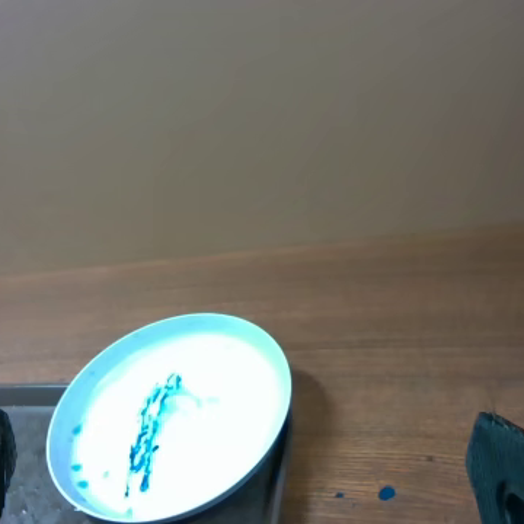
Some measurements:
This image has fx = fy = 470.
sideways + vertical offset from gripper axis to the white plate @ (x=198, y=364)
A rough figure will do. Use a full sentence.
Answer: The gripper should go 4 centimeters to the left and 17 centimeters down.
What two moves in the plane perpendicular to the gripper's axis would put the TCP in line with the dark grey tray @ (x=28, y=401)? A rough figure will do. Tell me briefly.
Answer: Move 20 centimeters to the left and 22 centimeters down.
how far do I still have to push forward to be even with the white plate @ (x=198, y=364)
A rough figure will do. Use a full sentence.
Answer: For the fingertips to be even with the white plate @ (x=198, y=364), the arm must advance 25 centimeters.
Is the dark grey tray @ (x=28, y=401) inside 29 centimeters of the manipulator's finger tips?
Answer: Nope.
